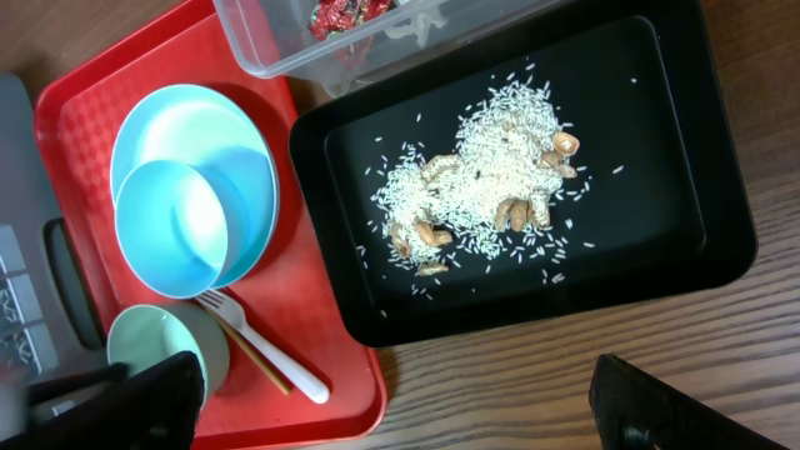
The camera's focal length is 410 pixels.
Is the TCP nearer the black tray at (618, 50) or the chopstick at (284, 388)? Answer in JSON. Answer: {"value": "black tray"}
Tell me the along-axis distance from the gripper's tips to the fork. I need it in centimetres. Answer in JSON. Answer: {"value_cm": 25.1}
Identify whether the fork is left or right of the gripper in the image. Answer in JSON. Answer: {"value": "left"}
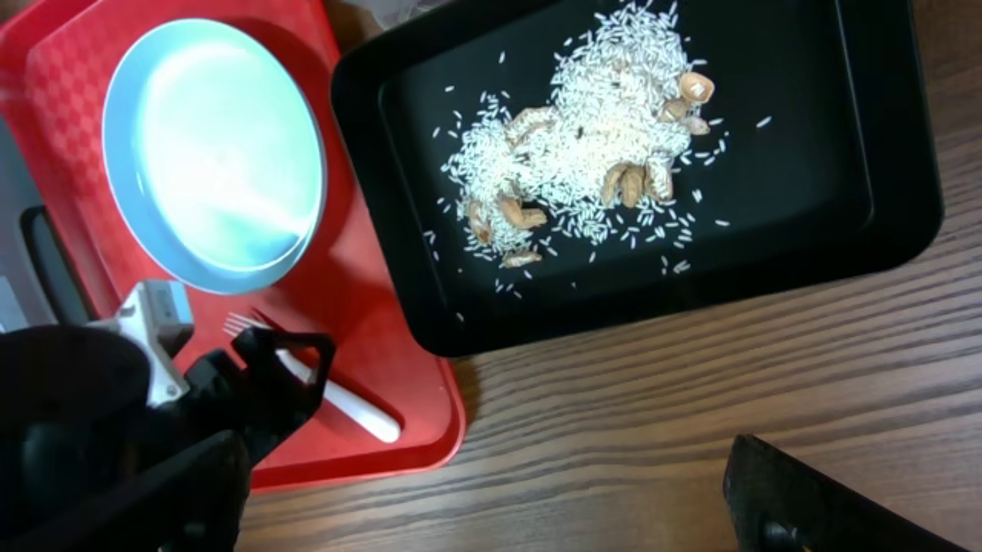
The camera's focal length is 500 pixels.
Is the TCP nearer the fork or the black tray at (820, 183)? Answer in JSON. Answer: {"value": "black tray"}
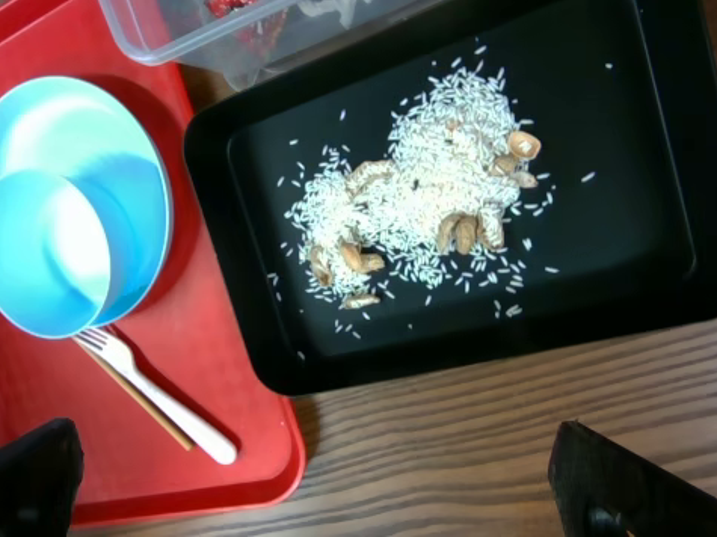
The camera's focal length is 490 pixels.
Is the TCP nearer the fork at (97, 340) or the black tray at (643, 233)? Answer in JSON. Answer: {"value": "black tray"}
